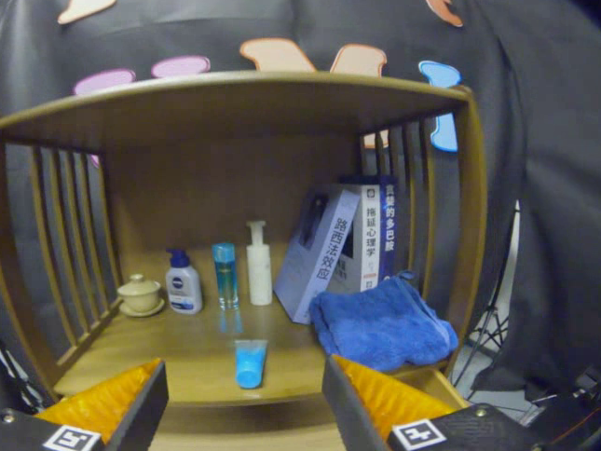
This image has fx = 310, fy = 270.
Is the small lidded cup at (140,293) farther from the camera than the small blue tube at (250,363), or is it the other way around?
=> small lidded cup
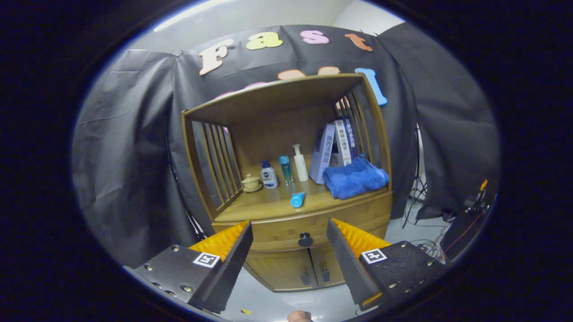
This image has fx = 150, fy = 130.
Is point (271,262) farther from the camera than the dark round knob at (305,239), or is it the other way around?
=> point (271,262)
